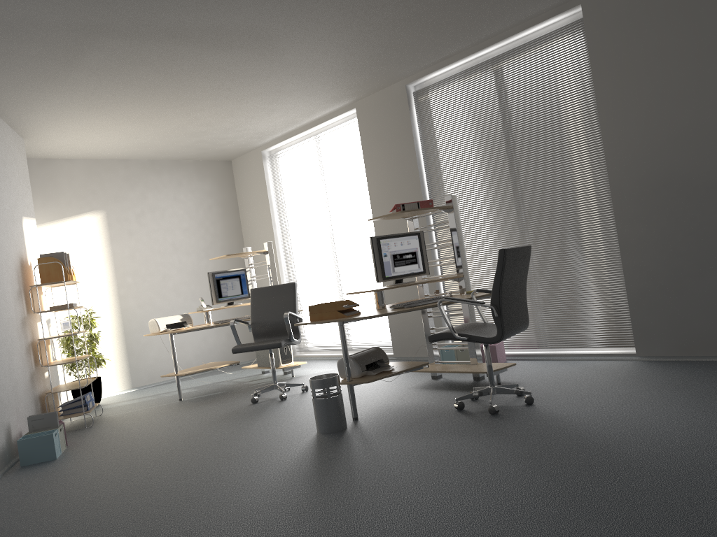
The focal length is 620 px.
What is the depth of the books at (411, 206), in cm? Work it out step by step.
Endpoints: (390, 209), (433, 204)
Physical size ~ 36.3 cm
Size in pixels = sqrt((433 - 390)**2 + (209 - 204)**2) = 43 px
Distance from the camera = focal length * physical size / size in pixels = 620 * 36.3 / 43 = 523.4 cm
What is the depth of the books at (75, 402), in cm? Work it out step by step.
Endpoints: (60, 411), (93, 397)
Physical size ~ 34.8 cm
Size in pixels = sqrt((93 - 60)**2 + (411 - 397)**2) = 36 px
Distance from the camera = focal length * physical size / size in pixels = 620 * 34.8 / 36 = 599.3 cm
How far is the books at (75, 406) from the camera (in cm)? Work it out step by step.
Endpoints: (60, 412), (94, 400)
Physical size ~ 34.7 cm
Size in pixels = sqrt((94 - 60)**2 + (412 - 400)**2) = 36 px
Distance from the camera = focal length * physical size / size in pixels = 620 * 34.7 / 36 = 597.6 cm
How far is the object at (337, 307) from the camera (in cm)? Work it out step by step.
Endpoints: (308, 309), (359, 305)
Physical size ~ 37.4 cm
Size in pixels = sqrt((359 - 308)**2 + (309 - 305)**2) = 51 px
Distance from the camera = focal length * physical size / size in pixels = 620 * 37.4 / 51 = 454.7 cm
